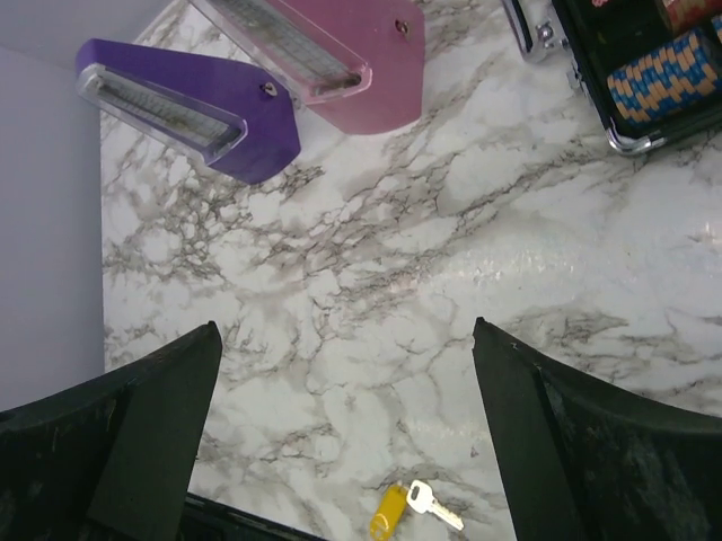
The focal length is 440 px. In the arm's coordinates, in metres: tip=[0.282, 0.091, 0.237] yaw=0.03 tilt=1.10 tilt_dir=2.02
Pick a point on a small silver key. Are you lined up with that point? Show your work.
Small silver key: at (420, 496)
Spot straight below the gripper: (547, 317)
Error right in the image ≈ -0.113 m
Error up in the image ≈ -0.156 m
Image right, in the arm's axes = (cos(yaw), sin(yaw)) = (cos(0.03), sin(0.03)) = (1.000, 0.030)
Image up, in the arm's axes = (-sin(yaw), cos(yaw)) = (-0.030, 1.000)
Move = error right × image right + error up × image up = -0.113 × (1.000, 0.030) + (-0.156) × (-0.030, 1.000) = (-0.108, -0.159) m
Goal = tip + move = (0.282, 0.091) + (-0.108, -0.159) = (0.174, -0.068) m
Distance to move = √((-0.108)² + (-0.159)²) = 0.192 m
Lined up (within 0.02 m)? 0.192 ≥ 0.02, so no
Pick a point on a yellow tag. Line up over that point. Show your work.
Yellow tag: at (389, 512)
Spot straight below the gripper: (547, 317)
Error right in the image ≈ -0.134 m
Error up in the image ≈ -0.169 m
Image right, in the arm's axes = (cos(yaw), sin(yaw)) = (cos(0.03), sin(0.03)) = (1.000, 0.030)
Image up, in the arm's axes = (-sin(yaw), cos(yaw)) = (-0.030, 1.000)
Move = error right × image right + error up × image up = -0.134 × (1.000, 0.030) + (-0.169) × (-0.030, 1.000) = (-0.129, -0.173) m
Goal = tip + move = (0.282, 0.091) + (-0.129, -0.173) = (0.153, -0.082) m
Distance to move = √((-0.129)² + (-0.173)²) = 0.216 m
Lined up already (within 0.02 m)? 0.216 ≥ 0.02, so no
